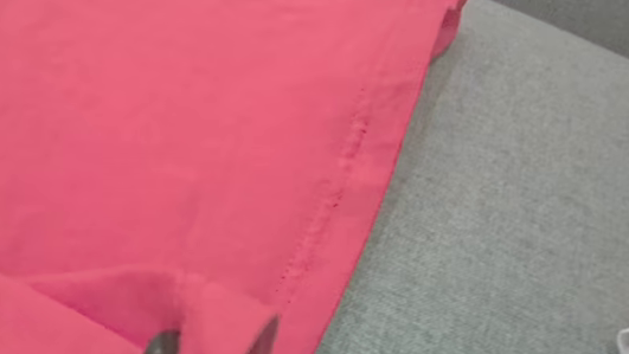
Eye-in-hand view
Question: For the garment at pixel 89,65 and the surface at 396,1, whose distance to the camera is larger?
Answer: surface at 396,1

Question: Does the camera see the surface at 609,166 at a greater distance than the surface at 183,101?
Answer: Yes.

Question: What's the camera's distance to the surface at 269,15, in m? Number only.
Answer: 0.234

Question: what is distance of the surface at 358,277 to the camera
(in m) Number only.
Answer: 0.175

Question: depth from camera for the surface at 350,96
(in m) Number only.
Answer: 0.202

